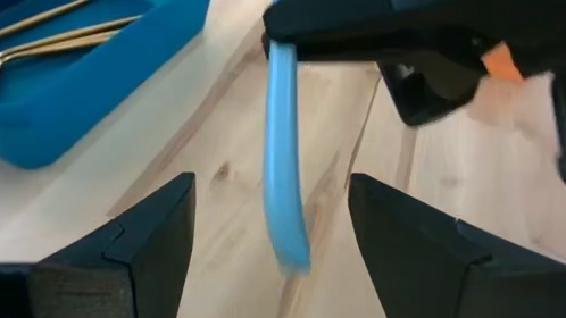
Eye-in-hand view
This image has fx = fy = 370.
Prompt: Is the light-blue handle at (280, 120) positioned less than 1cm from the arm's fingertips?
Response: no

